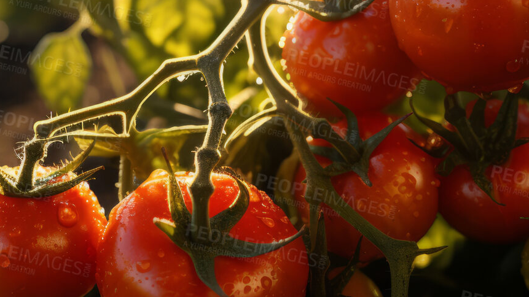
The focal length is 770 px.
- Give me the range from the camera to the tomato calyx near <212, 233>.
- approx. 8.9 inches
